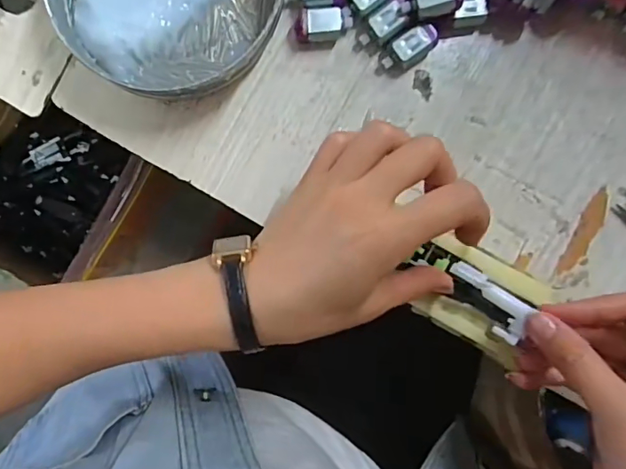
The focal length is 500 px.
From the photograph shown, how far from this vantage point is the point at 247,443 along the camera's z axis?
0.979ft

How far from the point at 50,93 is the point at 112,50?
2.12 inches

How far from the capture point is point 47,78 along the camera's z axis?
12.03 inches

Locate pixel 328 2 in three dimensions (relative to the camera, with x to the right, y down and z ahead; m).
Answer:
(0.007, -0.140, 0.304)

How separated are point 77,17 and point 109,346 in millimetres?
206

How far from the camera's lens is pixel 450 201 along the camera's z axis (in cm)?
23.4

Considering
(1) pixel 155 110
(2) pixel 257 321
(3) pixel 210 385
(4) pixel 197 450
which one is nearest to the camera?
(2) pixel 257 321

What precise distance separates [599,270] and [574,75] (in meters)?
0.121

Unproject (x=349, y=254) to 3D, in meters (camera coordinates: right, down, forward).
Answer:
(0.014, 0.009, 0.235)

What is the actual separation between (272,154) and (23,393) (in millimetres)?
201

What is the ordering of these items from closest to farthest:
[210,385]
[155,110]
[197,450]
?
[197,450]
[155,110]
[210,385]

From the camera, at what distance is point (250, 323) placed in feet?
0.808

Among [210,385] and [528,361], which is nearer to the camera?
[528,361]

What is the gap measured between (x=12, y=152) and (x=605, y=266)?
0.744m

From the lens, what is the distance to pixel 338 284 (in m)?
0.239

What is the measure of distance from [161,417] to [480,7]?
313mm

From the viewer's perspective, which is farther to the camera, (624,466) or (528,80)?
(528,80)

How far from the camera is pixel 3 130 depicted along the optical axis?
698 millimetres

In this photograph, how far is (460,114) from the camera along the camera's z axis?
331 mm

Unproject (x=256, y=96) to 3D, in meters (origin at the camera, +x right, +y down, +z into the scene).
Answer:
(-0.039, -0.089, 0.317)

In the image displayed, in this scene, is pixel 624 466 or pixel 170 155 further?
pixel 170 155

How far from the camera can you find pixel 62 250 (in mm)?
730

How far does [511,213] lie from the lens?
33.5 cm
